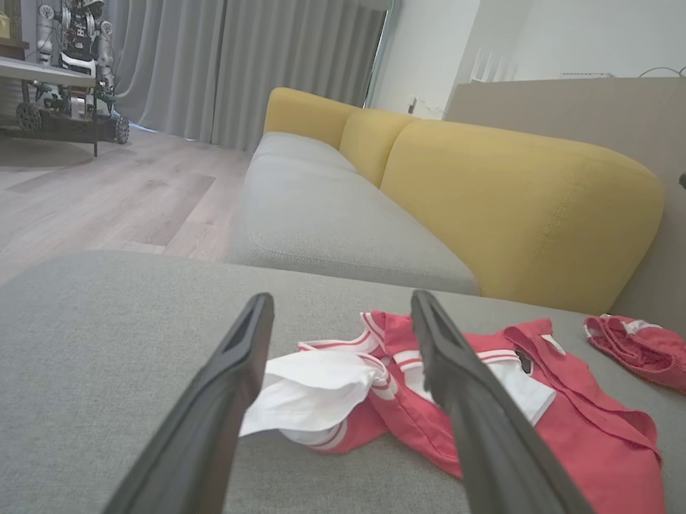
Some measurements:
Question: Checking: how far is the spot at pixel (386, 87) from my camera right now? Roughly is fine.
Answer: About 269 cm.

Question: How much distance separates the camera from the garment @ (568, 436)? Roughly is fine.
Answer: About 31 cm.

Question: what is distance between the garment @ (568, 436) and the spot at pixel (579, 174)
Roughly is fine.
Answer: About 57 cm.

